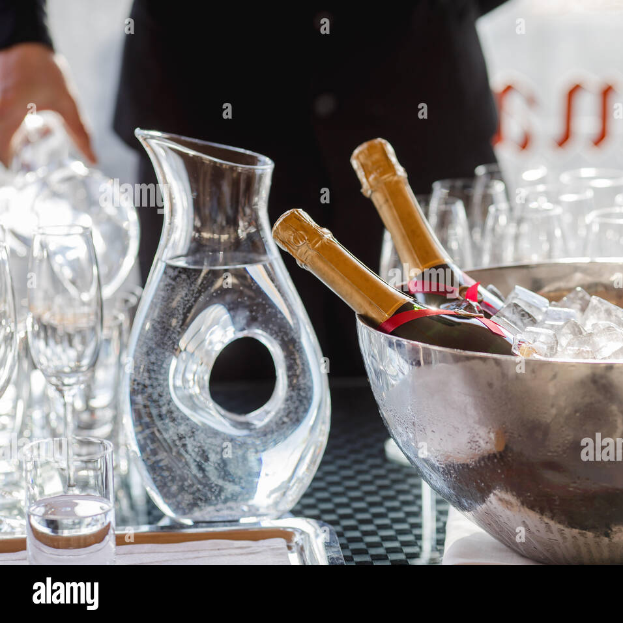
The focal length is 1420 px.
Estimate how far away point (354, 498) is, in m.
1.052
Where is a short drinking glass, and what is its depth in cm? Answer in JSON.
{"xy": [67, 502], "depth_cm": 85.6}
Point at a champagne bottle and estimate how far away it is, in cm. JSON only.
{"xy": [382, 294], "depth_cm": 94.3}
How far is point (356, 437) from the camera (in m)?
1.188
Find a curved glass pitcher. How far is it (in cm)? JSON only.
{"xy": [192, 333], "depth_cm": 98.8}
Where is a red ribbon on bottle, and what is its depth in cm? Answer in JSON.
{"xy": [423, 313], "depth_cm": 97.1}
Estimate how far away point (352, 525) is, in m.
0.999
